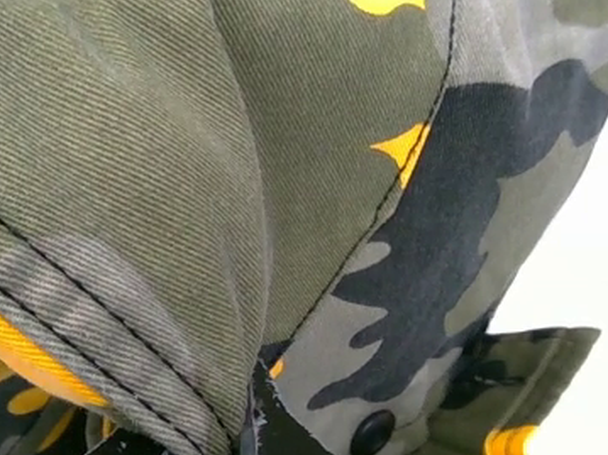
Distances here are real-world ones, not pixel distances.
Q1. Say how far point (488, 9) is from point (114, 252). Reply in plain English.
A1. approx 12.1 cm

Q2. What's the depth to point (114, 252)? Reply in plain English.
A2. 9.0 cm, roughly.

Q3. Can you tell how far point (222, 345) is from the camera? Reply in plain English.
A3. That's 10.4 cm.

Q4. Estimate the true distance between point (146, 410) and point (571, 202). Reply in plain English.
A4. Roughly 63.1 cm in a straight line.

Q5. how far past point (324, 49) is point (488, 9), depth-wise
Reply in plain English.
A5. Close to 3.9 cm.

Q6. Please identify which of point (307, 146) and point (571, 202) is nearest the camera. Reply in plain English.
A6. Point (307, 146), it seems.

